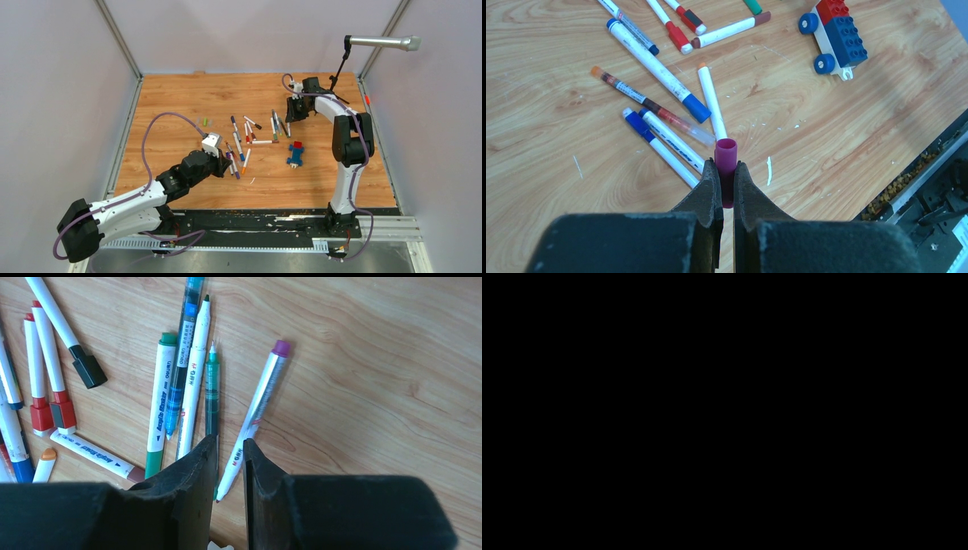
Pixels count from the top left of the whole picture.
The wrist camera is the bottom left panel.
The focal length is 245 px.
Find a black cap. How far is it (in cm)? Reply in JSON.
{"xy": [89, 371], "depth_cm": 18.6}
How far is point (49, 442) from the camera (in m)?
0.249
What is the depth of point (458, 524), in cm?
14.9
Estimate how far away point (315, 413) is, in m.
0.154
